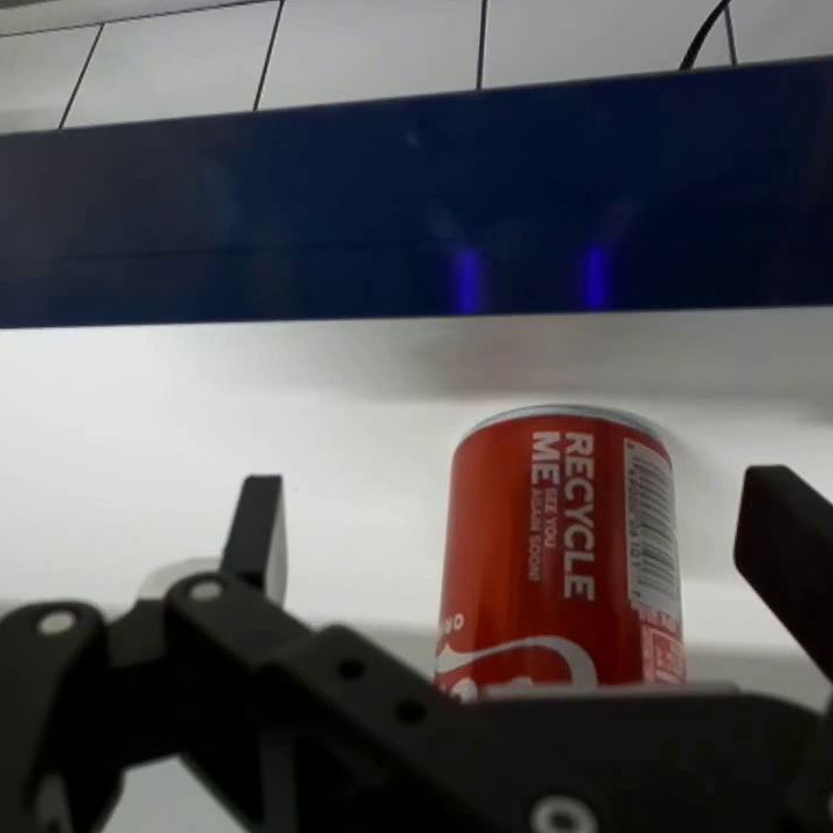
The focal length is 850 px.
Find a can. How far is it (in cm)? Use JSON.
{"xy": [558, 623], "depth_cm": 17.8}
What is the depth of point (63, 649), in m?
0.103
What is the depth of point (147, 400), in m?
0.230
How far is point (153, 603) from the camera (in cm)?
12.1
